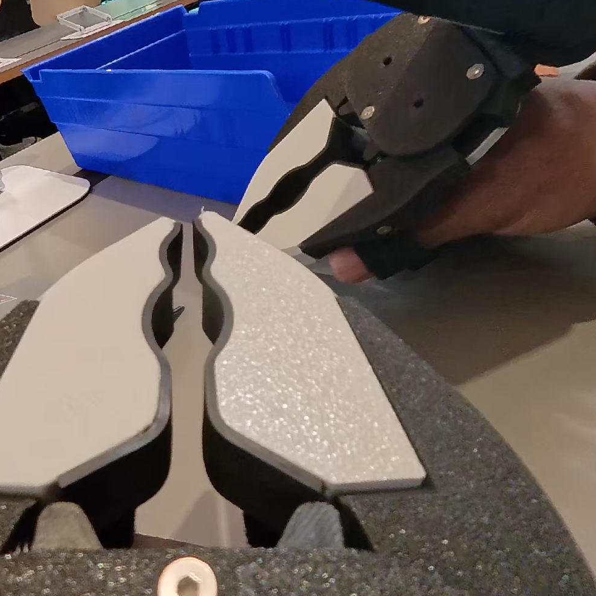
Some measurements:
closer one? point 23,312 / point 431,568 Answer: point 431,568
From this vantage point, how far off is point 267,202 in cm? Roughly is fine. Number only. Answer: 24
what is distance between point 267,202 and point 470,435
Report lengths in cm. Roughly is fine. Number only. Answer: 18
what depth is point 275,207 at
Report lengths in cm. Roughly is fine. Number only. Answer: 25
